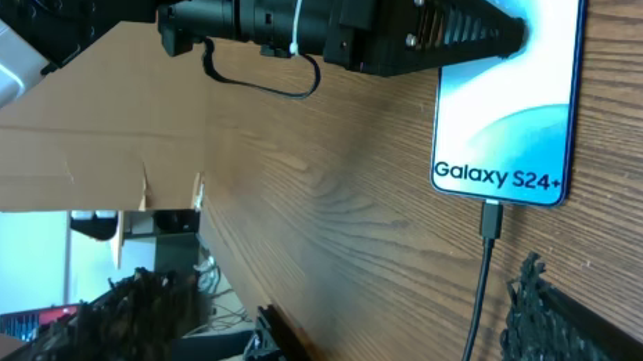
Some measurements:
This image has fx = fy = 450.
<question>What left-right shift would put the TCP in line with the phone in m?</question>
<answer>right 0.095 m</answer>
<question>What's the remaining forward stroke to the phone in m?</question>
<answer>0.179 m</answer>
